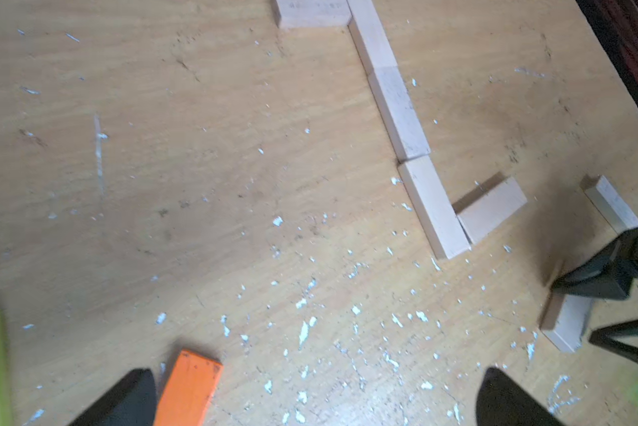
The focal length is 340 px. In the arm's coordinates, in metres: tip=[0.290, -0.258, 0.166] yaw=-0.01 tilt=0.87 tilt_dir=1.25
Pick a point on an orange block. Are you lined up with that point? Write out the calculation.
Orange block: pixel (192, 384)
Going straight down, the gripper lands at: (233, 349)
Offset right in the picture ≈ -0.026 m
Offset up in the picture ≈ -0.017 m
Picture right, in the arm's axes = (cos(yaw), sin(yaw)) = (cos(-0.01), sin(-0.01)) = (1.000, -0.010)
Picture up, in the arm's axes = (-sin(yaw), cos(yaw)) = (0.010, 1.000)
Move = offset right * picture right + offset up * picture up = -0.026 * (1.000, -0.010) + (-0.017) * (0.010, 1.000) = (-0.026, -0.017) m
Target = tip + move = (0.290, -0.258) + (-0.026, -0.017) = (0.264, -0.275) m
Distance to move = sqrt((-0.026)^2 + (-0.017)^2) = 0.031 m
Lined up (within 0.02 m)? 0.031 >= 0.02, so no
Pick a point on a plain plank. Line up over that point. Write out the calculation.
Plain plank: pixel (419, 173)
Going straight down, the gripper lands at: (233, 349)
Offset right in the picture ≈ 0.157 m
Offset up in the picture ≈ 0.138 m
Picture right, in the arm's axes = (cos(yaw), sin(yaw)) = (cos(-0.01), sin(-0.01)) = (1.000, -0.010)
Picture up, in the arm's axes = (-sin(yaw), cos(yaw)) = (0.010, 1.000)
Move = offset right * picture right + offset up * picture up = 0.157 * (1.000, -0.010) + 0.138 * (0.010, 1.000) = (0.158, 0.136) m
Target = tip + move = (0.290, -0.258) + (0.158, 0.136) = (0.448, -0.122) m
Distance to move = sqrt(0.158^2 + 0.136^2) = 0.208 m
Already lined up (within 0.02 m)? 0.208 >= 0.02, so no
